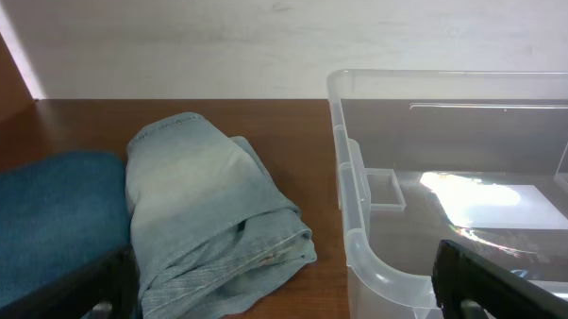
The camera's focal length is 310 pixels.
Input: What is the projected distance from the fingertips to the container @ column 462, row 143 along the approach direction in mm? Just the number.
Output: 273
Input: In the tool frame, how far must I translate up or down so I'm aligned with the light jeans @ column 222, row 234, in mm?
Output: 107 down
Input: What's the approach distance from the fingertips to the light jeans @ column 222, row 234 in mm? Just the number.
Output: 131
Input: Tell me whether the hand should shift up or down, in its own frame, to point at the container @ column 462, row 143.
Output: down
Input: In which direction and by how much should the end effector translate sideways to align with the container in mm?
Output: 216 to the right
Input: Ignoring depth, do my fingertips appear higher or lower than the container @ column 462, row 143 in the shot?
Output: lower
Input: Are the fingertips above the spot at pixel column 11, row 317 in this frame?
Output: yes
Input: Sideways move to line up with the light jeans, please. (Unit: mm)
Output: 56 to the left
